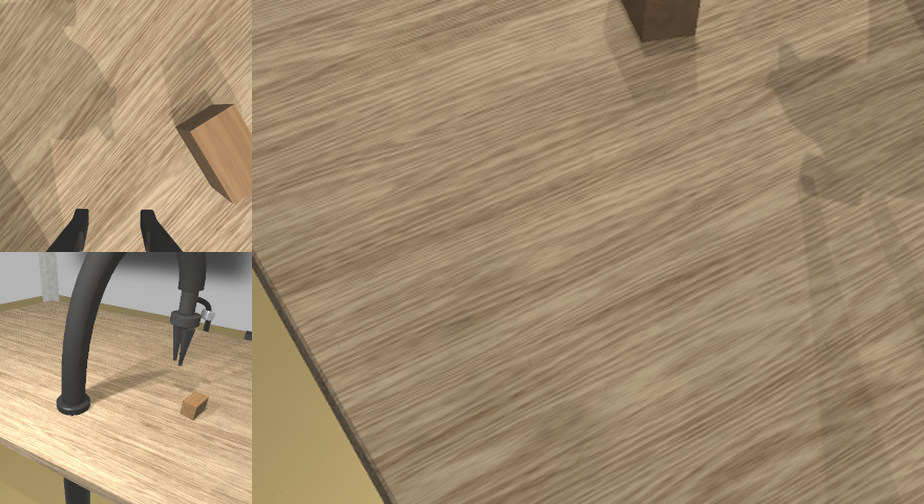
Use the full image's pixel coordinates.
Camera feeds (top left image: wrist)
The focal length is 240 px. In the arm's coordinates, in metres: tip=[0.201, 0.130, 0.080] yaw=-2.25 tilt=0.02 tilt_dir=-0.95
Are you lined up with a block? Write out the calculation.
Block: pixel (226, 151)
Spot straight below the gripper: (113, 168)
Gap right in the image ≈ 0.090 m
Gap up in the image ≈ 0.027 m
Image right, in the arm's axes = (cos(yaw), sin(yaw)) = (cos(-2.25), sin(-2.25)) = (-0.628, -0.778)
Image up, in the arm's axes = (-sin(yaw), cos(yaw)) = (0.778, -0.628)
Move = gap right × image right + gap up × image up = 0.090 × (-0.628, -0.778) + 0.027 × (0.778, -0.628) = (-0.036, -0.087) m
Target = tip + move = (0.201, 0.130) + (-0.036, -0.087) = (0.165, 0.043) m
Length of the move = √((-0.036)² + (-0.087)²) = 0.094 m
Lined up (within 0.02 m)? 0.094 ≥ 0.02, so no
